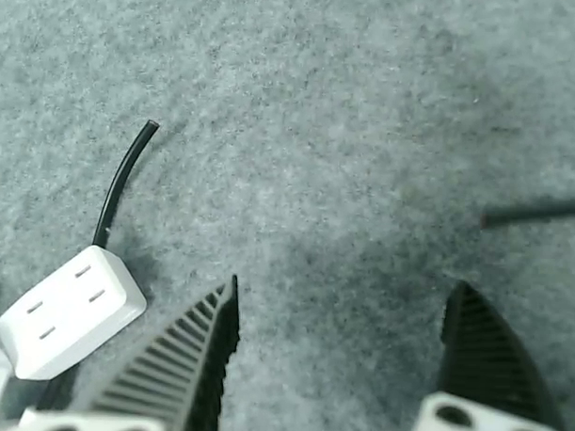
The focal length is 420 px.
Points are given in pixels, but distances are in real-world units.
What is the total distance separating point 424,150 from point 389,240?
3.4cm

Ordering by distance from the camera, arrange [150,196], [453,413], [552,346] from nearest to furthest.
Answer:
[453,413] < [552,346] < [150,196]

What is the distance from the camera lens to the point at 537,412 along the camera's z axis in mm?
74

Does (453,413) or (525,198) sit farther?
(525,198)

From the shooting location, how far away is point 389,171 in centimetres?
14.8

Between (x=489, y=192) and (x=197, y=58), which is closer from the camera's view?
(x=489, y=192)

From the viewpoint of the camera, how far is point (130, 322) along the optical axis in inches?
6.16

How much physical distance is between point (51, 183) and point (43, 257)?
0.033m

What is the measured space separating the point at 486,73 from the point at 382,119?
3.8 cm

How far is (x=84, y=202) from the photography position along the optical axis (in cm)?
17.7

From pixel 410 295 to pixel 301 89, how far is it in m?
0.086

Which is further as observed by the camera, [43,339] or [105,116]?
[105,116]

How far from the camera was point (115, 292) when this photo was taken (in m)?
0.141

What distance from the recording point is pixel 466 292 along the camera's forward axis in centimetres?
11.3

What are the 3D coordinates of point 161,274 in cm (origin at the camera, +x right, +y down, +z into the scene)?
(-4.8, 2.2, 15.9)

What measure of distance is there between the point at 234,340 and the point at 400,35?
12.4 cm

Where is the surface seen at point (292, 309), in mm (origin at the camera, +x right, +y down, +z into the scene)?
(2, 32, 145)

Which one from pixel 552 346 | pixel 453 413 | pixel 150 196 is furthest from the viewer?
pixel 150 196

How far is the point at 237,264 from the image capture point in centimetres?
15.3

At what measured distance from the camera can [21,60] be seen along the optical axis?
0.669 ft

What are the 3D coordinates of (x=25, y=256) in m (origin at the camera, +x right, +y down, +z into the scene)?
(-0.110, 0.017, 0.177)

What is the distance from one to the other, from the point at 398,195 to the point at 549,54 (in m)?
0.069

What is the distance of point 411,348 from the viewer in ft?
0.437
